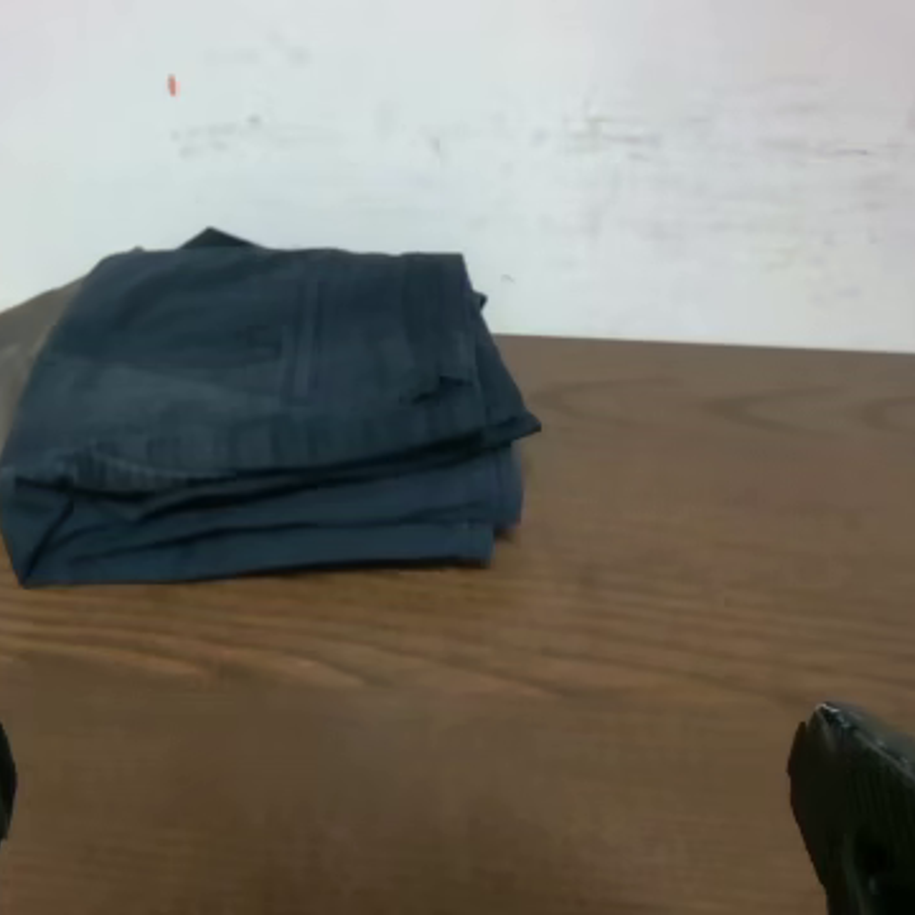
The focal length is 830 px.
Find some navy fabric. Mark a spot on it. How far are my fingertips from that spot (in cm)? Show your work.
Where the fingertips would meet: pixel (396, 752), depth ≈ 9.5 cm
Navy fabric: pixel (273, 418), depth ≈ 38.7 cm
Ahead = object depth - fingertip depth = 38.7 - 9.5 = 29.2 cm
Right of the fingertips ≈ -6.1 cm
Down from the fingertips ≈ -5.3 cm
Total distance = √(ahead² + right² + down²) = √(29.2² + (-6.1)² + (-5.3)²) = 30.3 cm
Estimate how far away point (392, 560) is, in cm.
37.3
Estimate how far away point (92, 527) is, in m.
0.365
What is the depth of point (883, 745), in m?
0.080
